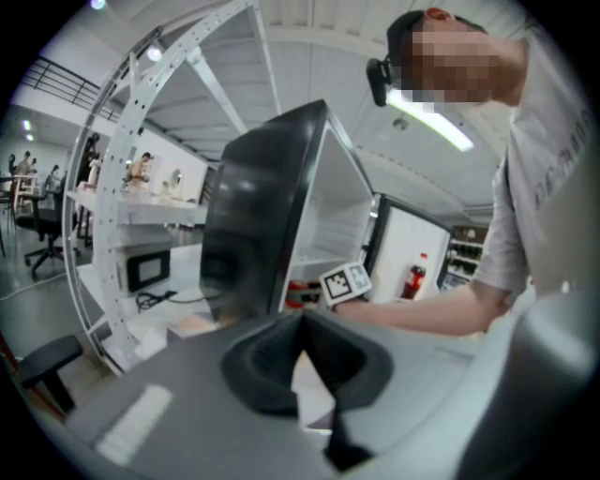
[request] What distance separates point (394, 261) from the camera? Measure in cm. Use a full sentence.
[reply] From the look of it, point (394, 261) is 46.7 cm from the camera.
[request] Distance from camera: which is greater, point (311, 295) or point (261, 278)? Use a full sentence.
[reply] Of point (311, 295) and point (261, 278), the one farther from the camera is point (311, 295).
[request] am i right that point (396, 210) is further from camera than point (176, 269)
[reply] No
